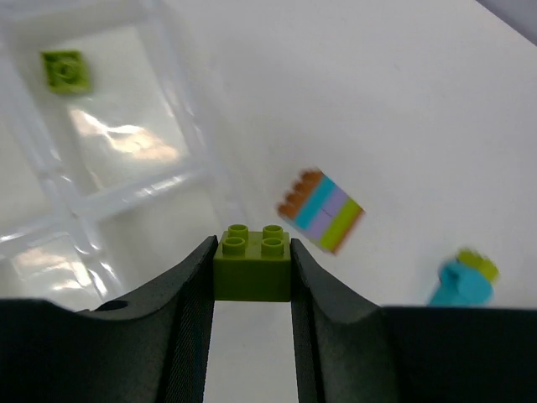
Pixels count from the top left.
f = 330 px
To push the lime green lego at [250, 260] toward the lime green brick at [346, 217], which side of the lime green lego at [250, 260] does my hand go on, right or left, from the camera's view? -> left
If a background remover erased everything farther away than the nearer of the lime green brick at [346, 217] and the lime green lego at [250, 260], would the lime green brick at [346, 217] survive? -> no
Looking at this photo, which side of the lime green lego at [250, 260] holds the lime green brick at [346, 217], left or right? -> right
